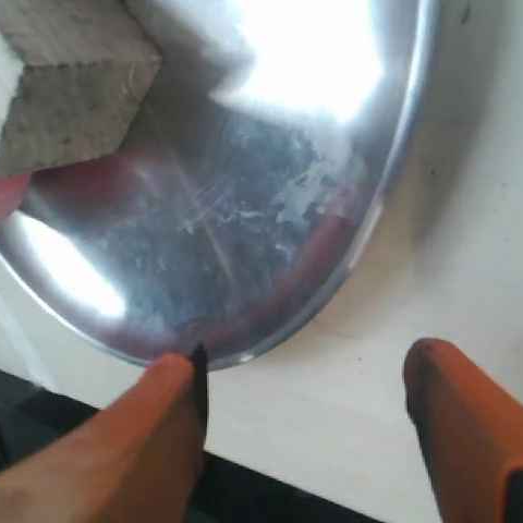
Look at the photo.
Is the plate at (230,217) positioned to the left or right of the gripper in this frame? Left
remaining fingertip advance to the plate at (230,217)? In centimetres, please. 6.9 cm
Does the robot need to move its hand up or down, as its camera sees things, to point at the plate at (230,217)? Up
